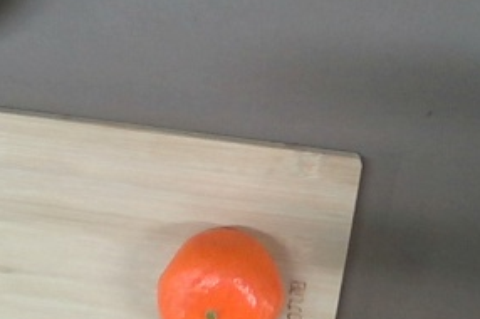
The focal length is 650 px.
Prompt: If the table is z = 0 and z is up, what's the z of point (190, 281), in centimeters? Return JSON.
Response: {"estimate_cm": 6.5}

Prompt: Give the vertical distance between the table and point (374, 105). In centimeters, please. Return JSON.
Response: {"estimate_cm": 0.0}

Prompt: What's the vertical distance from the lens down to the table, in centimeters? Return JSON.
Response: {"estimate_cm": 39.7}

